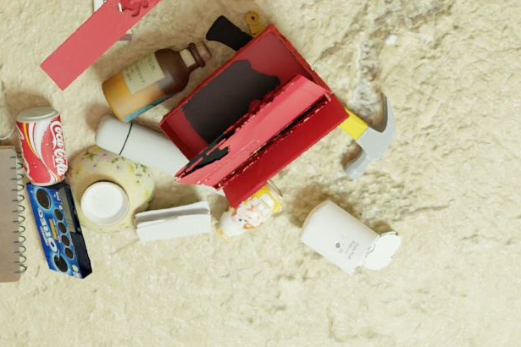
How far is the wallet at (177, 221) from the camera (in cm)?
117.7
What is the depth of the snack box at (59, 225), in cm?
117.5
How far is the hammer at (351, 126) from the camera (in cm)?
111.3
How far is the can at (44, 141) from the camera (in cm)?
113.5
